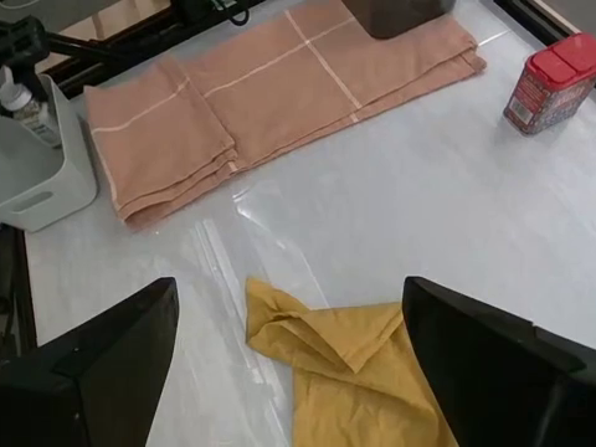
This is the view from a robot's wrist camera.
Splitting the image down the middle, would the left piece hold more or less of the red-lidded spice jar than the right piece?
less
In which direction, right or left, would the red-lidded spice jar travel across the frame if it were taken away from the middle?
right
